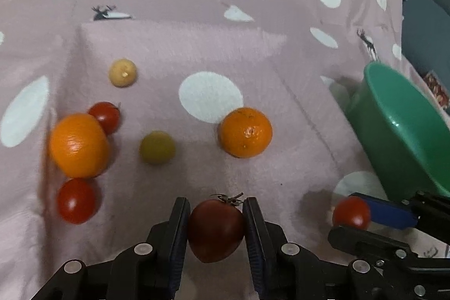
The bowl at (408, 126) stays put while the green fruit at (157, 147) is moved to it. Is that move closer to the camera or farther from the camera? -> farther
From what you can see, is the green fruit at (157, 147) too wide to fit between fingers opened to 1 cm? -> yes
The bowl at (408, 126) is the target. Which way does the dark red tomato at (216, 232) have to move in the image to reach it, right or left? -> right
Is the pale yellow fruit at (123, 72) to the left or right of the dark red tomato at (216, 232) in the image? -> left
The bowl at (408, 126) is the destination. Which way should the green fruit at (157, 147) be pushed: left or right? -> right
To get to the green fruit at (157, 147), which way along the depth axis does the dark red tomato at (216, 232) move, closer to the camera or farther from it? -> farther
On the screen, to get to the bowl at (408, 126), which vertical direction does the pale yellow fruit at (123, 72) need to take? -> down
to bring the dark red tomato at (216, 232) to the pale yellow fruit at (123, 72), closer to camera or farther from camera? -> farther
